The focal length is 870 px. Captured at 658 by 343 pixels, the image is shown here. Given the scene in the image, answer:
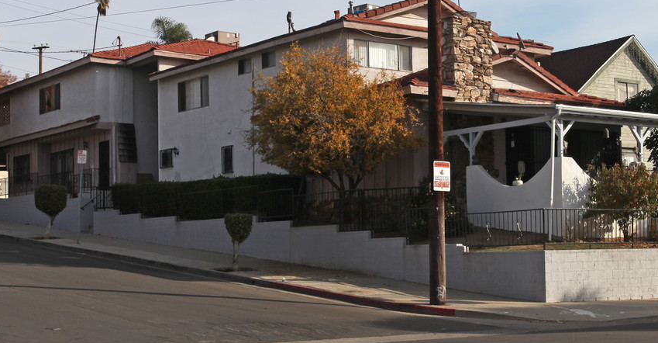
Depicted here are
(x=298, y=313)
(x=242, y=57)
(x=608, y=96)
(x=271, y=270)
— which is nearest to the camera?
(x=298, y=313)

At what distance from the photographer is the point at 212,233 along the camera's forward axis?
27.9 metres

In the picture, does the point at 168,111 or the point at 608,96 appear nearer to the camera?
the point at 168,111

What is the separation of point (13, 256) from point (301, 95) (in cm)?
946

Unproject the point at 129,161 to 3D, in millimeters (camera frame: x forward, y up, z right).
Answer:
(37043, 413, -8278)

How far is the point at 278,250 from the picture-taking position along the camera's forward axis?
1007 inches

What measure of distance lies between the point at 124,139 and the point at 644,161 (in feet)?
68.7

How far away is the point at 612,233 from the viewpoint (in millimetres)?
21180

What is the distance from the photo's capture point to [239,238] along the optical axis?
23.4 metres

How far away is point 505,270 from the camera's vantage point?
19.5 meters

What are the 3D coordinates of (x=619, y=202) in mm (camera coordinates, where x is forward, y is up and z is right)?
(20982, -776, 7133)

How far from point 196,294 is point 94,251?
992 centimetres

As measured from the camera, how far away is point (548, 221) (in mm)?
20360

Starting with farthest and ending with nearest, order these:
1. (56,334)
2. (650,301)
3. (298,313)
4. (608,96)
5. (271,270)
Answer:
(608,96)
(271,270)
(650,301)
(298,313)
(56,334)

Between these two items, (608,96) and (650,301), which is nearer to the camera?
(650,301)

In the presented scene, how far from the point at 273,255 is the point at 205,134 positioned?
797 centimetres

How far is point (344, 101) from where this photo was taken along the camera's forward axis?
2217cm

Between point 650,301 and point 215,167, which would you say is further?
point 215,167

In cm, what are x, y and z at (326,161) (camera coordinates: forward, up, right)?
(2254, 25, -5)

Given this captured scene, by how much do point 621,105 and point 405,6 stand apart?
8.33 m

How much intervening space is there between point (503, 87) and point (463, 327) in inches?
585

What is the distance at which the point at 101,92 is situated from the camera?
3748 cm

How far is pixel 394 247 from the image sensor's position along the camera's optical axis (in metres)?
21.9
